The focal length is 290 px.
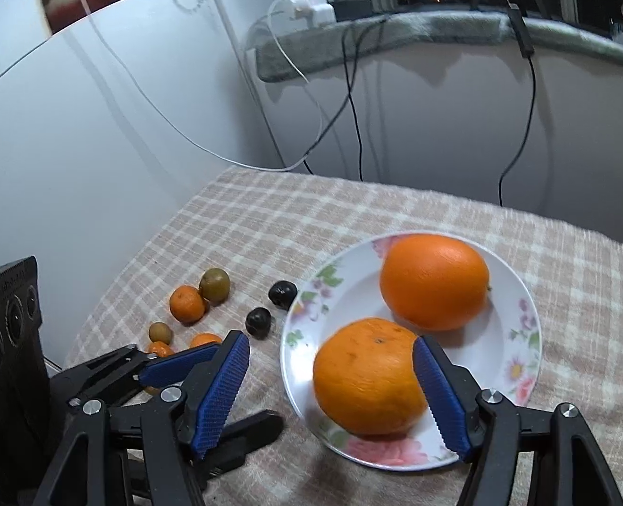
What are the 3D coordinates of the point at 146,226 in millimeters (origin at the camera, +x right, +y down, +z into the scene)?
(-277, -45, 432)

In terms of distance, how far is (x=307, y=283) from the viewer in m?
0.227

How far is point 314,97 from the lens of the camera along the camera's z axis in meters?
0.469

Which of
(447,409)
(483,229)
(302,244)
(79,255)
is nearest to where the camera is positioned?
(447,409)

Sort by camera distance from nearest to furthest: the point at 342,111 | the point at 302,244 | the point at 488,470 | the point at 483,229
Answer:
1. the point at 488,470
2. the point at 483,229
3. the point at 302,244
4. the point at 342,111

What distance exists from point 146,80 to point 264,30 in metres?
0.278

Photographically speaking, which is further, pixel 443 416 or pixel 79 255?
pixel 79 255

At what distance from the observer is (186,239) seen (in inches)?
15.54

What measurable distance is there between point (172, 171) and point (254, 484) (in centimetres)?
46.6

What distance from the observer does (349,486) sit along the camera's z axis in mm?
139

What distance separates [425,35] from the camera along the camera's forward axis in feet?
0.887

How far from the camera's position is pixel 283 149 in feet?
2.020

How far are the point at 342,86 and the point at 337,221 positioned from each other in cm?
26.0

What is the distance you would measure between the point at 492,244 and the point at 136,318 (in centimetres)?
40.8

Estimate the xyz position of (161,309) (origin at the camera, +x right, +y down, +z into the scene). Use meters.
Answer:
(-0.179, 0.065, 0.307)

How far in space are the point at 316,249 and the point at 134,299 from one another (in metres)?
0.256

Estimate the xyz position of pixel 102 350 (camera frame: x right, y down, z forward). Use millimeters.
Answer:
(-274, 123, 290)

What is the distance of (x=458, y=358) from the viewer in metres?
0.174

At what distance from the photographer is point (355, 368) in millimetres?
133

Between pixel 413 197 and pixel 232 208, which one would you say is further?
pixel 232 208

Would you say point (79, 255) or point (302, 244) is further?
point (79, 255)

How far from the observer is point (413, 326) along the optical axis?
0.202 m
